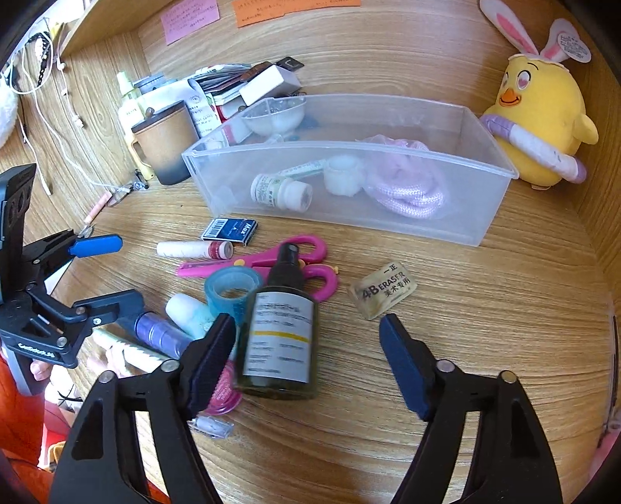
lens-to-eraser at pixel x=382, y=289 distance - 13.9 cm
deeper of the dark bottle at pixel x=280, y=330 and the white bottle at pixel x=281, y=192 - The white bottle
camera-to-desk at pixel x=485, y=349 distance - 10.8 cm
nearest pick (the spot at pixel x=215, y=225, the blue tape at pixel x=232, y=291) - The blue tape at pixel x=232, y=291
the spot at pixel x=424, y=234 vs the spot at pixel x=249, y=283 farther - The spot at pixel x=424, y=234
